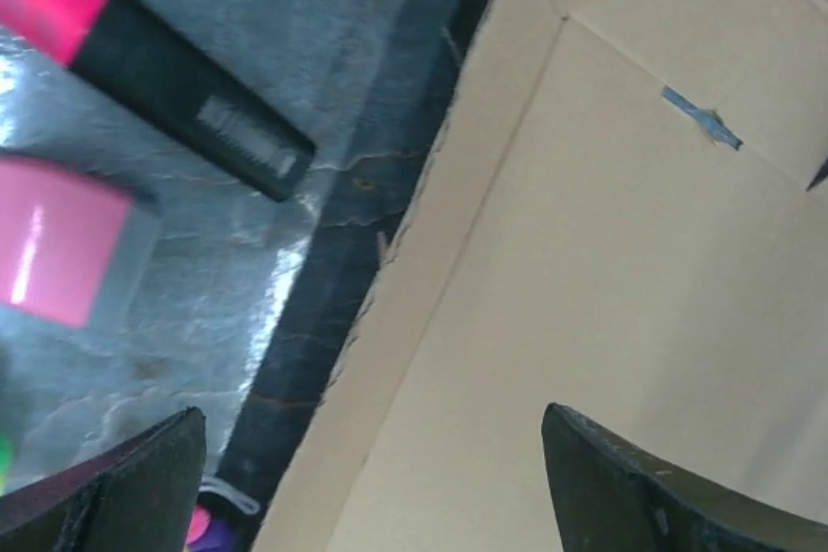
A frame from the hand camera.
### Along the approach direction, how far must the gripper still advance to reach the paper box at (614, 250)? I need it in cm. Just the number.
12.7

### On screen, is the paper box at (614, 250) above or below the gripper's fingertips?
above

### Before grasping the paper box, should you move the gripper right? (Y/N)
Y

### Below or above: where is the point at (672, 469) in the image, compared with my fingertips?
below

